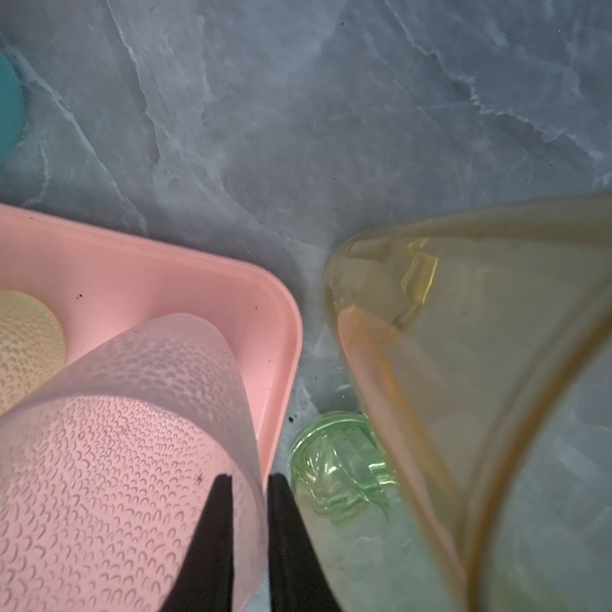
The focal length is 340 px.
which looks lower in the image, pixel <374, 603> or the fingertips pixel <374, 603>
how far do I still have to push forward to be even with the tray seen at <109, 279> approximately 9.1 cm
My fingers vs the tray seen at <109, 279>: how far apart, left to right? 7.4 cm to the left
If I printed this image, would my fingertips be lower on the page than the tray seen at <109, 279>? yes
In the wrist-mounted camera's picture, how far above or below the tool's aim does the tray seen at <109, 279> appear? 2.1 cm up
